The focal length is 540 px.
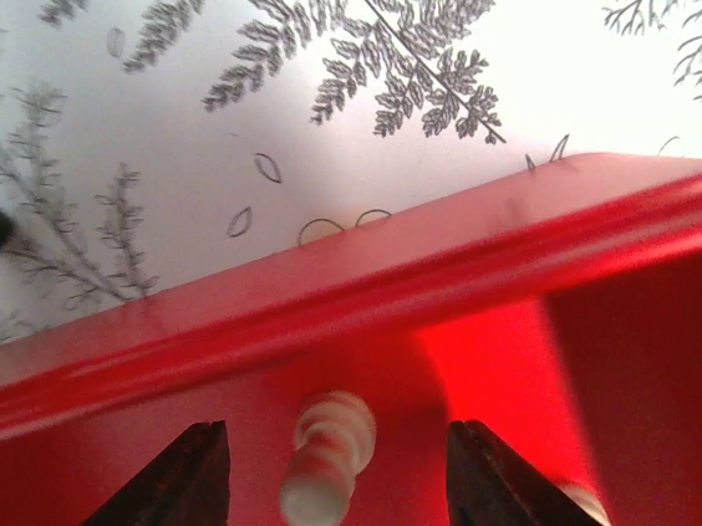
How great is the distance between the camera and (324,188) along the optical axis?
103 millimetres

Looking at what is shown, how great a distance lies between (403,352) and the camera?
104 mm

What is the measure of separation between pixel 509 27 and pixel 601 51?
1.6 centimetres

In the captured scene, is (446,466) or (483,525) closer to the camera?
(483,525)

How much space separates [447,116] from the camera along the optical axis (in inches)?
3.81

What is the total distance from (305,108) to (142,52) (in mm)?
34

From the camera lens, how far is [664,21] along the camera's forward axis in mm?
89

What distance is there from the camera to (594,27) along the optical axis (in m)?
0.090

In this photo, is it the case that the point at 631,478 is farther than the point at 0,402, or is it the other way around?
the point at 631,478

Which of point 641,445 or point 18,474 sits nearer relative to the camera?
point 641,445

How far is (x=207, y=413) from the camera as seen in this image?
0.113 metres

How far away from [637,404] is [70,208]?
0.118 metres

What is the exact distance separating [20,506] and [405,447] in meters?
0.095

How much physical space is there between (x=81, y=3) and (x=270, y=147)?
4.7 cm

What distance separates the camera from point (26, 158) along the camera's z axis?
0.110 metres

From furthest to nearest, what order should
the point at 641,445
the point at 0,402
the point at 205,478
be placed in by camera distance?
the point at 641,445 → the point at 205,478 → the point at 0,402

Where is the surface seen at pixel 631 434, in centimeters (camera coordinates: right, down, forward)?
(5.1, 3.1, 10.0)

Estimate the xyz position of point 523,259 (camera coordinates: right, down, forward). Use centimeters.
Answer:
(1.4, 0.0, 4.5)

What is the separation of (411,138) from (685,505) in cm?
8.4

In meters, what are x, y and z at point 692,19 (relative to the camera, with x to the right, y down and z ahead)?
(0.055, -0.039, 0.088)

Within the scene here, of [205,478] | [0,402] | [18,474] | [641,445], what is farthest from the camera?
[18,474]

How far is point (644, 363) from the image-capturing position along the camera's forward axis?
0.318 feet

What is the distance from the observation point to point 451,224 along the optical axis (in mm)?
79
